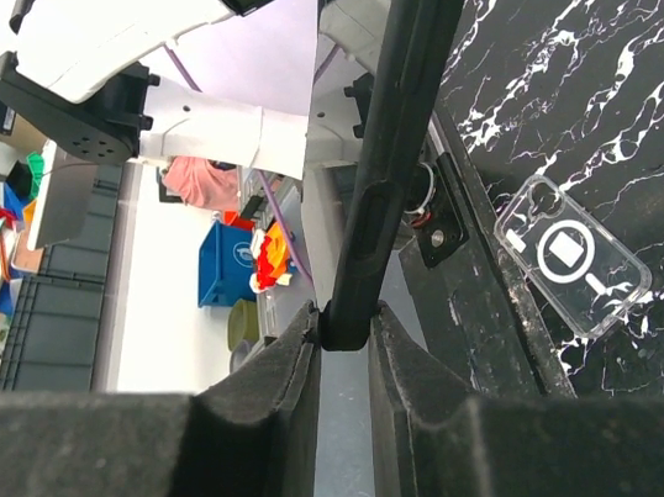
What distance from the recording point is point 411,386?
8.2 cm

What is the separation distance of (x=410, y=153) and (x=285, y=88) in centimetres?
77.5

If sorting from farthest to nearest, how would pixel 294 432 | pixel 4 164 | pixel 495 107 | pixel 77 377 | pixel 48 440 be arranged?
pixel 4 164 → pixel 77 377 → pixel 495 107 → pixel 294 432 → pixel 48 440

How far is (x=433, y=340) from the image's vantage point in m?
0.545

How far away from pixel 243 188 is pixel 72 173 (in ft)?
1.234

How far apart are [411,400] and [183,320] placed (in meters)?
2.613

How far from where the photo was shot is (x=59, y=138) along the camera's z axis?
426 millimetres

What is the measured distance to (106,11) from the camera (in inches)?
12.53

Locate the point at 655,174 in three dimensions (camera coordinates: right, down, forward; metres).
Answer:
(0.250, -0.057, 0.360)

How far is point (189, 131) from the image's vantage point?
0.457 metres

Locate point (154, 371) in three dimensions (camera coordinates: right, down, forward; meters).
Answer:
(-0.845, 0.590, 2.345)

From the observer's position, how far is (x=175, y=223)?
2819 millimetres

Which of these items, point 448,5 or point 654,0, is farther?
point 654,0

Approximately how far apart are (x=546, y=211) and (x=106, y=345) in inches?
90.00

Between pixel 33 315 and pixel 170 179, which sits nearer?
pixel 170 179

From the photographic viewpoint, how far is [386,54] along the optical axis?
85 millimetres

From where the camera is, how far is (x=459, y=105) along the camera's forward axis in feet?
1.905

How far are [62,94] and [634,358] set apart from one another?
19.10 inches

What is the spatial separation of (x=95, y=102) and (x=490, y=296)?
40.9 cm

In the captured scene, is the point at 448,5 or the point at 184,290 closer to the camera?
the point at 448,5

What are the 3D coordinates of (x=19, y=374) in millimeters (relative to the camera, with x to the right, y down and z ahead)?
(-1316, 530, 2076)

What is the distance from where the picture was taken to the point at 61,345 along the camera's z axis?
2.201 metres

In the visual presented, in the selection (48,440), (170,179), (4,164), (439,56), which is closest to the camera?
(48,440)
